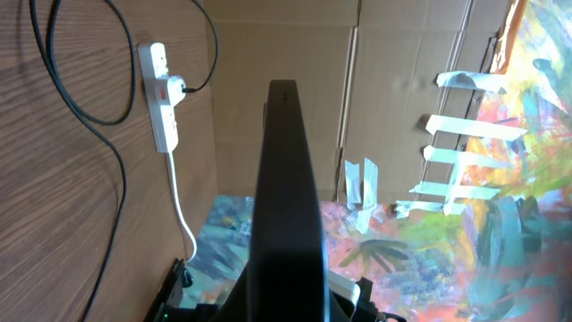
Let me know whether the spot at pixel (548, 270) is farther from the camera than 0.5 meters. Yes
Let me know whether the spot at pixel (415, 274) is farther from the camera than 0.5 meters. Yes
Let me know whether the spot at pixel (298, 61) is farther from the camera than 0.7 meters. Yes
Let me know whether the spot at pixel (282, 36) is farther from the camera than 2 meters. No
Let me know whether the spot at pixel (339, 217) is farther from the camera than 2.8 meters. No
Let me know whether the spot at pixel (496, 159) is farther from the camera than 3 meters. No
